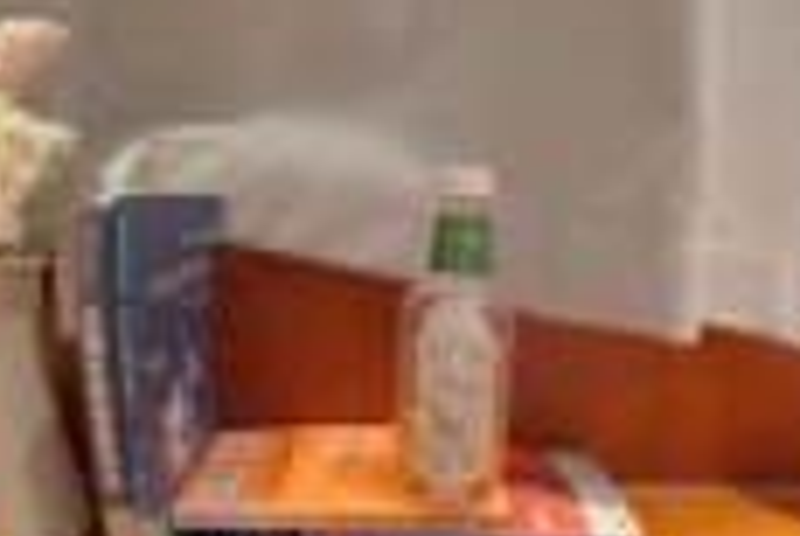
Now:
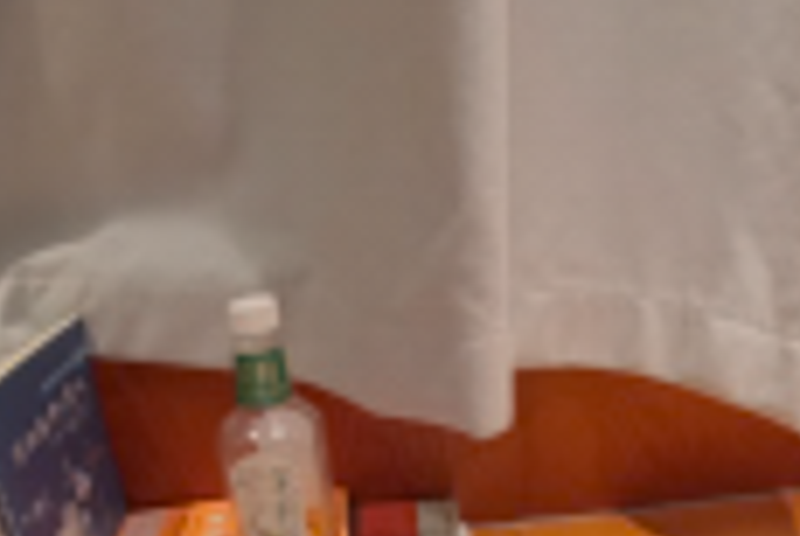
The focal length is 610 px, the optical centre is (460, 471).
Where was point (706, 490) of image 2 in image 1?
out of view
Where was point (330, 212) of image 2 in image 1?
[520, 127]
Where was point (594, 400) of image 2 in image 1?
[724, 365]
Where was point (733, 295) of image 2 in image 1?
out of view
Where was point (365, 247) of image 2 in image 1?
[563, 155]
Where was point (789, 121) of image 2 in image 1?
out of view
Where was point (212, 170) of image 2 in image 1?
[385, 80]
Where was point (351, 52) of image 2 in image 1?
out of view
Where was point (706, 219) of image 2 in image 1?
out of view
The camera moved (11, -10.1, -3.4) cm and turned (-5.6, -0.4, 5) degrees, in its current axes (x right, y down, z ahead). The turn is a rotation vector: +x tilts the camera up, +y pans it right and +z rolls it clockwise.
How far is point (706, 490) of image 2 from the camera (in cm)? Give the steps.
In image 1: out of view, so can't triangulate
Depth ~ 59.2 cm
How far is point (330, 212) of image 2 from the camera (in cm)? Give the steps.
In image 1: (520, 127)
Lens distortion: too large to triangulate
Depth ~ 38.5 cm
